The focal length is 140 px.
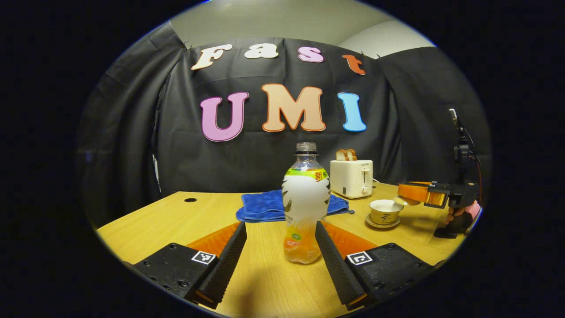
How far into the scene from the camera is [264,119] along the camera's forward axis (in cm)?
76.3

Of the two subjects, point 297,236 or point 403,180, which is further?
point 403,180

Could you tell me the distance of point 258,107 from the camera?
75.6 centimetres

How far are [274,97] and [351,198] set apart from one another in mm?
726

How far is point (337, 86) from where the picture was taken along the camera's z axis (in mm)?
841

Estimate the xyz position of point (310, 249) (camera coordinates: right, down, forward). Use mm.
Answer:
(36, 136, 157)

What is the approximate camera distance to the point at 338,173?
64.0 cm

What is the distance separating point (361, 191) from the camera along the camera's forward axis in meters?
0.507

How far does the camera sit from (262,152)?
781 millimetres

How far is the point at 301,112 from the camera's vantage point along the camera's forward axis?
79.3 centimetres

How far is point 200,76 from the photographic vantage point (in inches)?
28.46

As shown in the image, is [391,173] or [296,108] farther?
[391,173]

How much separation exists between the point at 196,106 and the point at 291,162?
0.754 meters

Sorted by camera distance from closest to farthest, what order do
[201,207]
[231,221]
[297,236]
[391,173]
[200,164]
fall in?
[297,236] → [231,221] → [201,207] → [200,164] → [391,173]

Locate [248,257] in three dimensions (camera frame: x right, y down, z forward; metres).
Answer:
(-0.063, 0.190, 0.188)

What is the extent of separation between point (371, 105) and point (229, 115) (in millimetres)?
1025

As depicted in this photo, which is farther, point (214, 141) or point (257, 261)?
point (214, 141)

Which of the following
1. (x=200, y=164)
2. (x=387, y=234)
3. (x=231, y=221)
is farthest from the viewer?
(x=200, y=164)

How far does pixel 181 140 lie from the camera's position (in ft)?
2.219

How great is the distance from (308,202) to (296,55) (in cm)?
117.3

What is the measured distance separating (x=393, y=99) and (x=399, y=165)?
710 mm

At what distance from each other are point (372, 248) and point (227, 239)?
114 mm

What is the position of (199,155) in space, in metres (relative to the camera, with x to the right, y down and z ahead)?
(-0.512, -0.046, 0.743)
